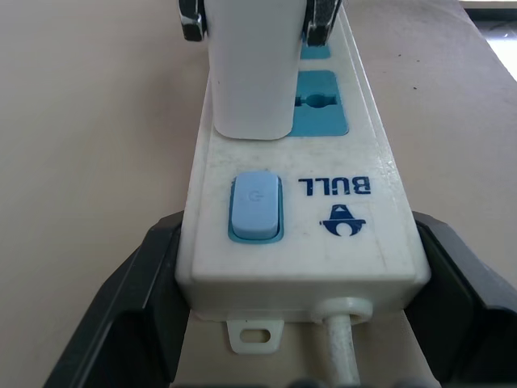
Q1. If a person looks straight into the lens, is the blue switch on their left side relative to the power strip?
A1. no

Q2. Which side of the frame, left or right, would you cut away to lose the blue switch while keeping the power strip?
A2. left

